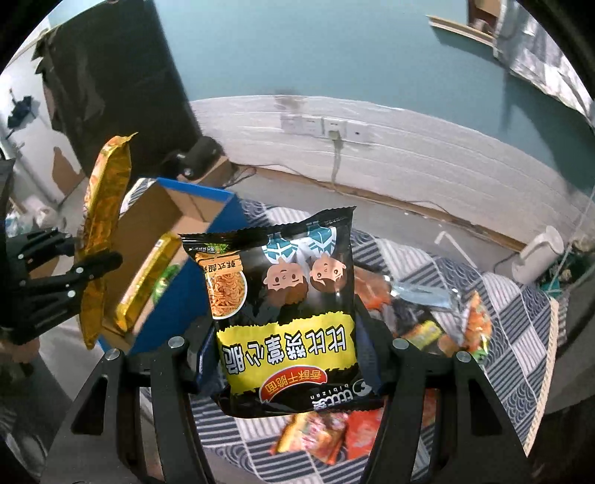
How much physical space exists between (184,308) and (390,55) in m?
0.763

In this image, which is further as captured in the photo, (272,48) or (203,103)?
(203,103)

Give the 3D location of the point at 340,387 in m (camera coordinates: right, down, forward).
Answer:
(0.022, 0.062, 0.082)

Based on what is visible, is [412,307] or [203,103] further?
[203,103]

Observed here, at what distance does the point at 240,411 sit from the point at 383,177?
882 millimetres

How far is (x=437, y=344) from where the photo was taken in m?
0.223

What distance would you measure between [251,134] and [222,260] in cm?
97.6

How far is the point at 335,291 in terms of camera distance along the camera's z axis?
0.095 metres

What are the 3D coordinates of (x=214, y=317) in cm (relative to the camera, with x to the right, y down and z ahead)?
(-3.1, 3.2, 8.8)

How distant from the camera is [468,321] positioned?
0.234m

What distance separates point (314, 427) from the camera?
0.194 meters

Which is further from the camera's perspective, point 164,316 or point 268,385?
point 164,316

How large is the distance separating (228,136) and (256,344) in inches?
43.51

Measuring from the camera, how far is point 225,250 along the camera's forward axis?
10.0cm

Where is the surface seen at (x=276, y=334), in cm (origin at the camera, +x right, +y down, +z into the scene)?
(-0.5, 3.8, 8.8)

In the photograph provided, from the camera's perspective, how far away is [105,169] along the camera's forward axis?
0.429 ft

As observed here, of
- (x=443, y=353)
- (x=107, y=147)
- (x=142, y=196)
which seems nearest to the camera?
(x=107, y=147)

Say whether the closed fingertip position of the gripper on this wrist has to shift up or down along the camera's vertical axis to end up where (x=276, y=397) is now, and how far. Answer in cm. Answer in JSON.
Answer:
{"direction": "down", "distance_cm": 2.9}

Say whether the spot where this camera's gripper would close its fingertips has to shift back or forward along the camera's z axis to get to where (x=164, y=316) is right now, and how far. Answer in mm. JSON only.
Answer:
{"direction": "forward", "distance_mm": 127}

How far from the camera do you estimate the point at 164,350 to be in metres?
0.068

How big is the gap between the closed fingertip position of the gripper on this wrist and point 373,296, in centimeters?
16.8

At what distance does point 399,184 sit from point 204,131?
96.3 cm

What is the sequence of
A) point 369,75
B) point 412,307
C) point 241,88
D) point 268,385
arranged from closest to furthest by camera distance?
1. point 268,385
2. point 412,307
3. point 369,75
4. point 241,88

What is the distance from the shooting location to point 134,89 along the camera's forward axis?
2.063 ft

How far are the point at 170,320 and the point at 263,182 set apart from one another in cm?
90.0

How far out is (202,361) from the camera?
0.225ft

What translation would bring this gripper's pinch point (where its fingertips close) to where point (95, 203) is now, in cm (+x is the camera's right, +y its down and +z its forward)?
(-15.6, -6.6, 0.6)
